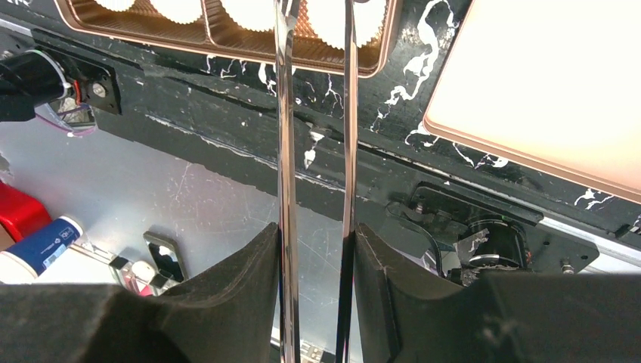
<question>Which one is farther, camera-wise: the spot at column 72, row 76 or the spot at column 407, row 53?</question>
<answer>Between the spot at column 72, row 76 and the spot at column 407, row 53, the one lying at greater depth is the spot at column 72, row 76.</answer>
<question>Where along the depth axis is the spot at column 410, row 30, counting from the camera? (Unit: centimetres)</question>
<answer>Along the camera's viewing axis, the spot at column 410, row 30 is 27.9 cm out.</answer>
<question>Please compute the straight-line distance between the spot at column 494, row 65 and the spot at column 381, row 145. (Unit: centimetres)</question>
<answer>The vector from the spot at column 494, row 65 to the spot at column 381, row 145 has a length of 13.1 cm.</answer>
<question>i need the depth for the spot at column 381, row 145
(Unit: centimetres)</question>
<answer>The spot at column 381, row 145 sits 35.8 cm from the camera.</answer>
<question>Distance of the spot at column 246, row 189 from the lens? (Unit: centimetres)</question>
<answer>Measured from the camera, the spot at column 246, row 189 is 46.9 cm away.</answer>
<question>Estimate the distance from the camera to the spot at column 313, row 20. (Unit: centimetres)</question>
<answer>Looking through the camera, the spot at column 313, row 20 is about 27.2 cm away.</answer>
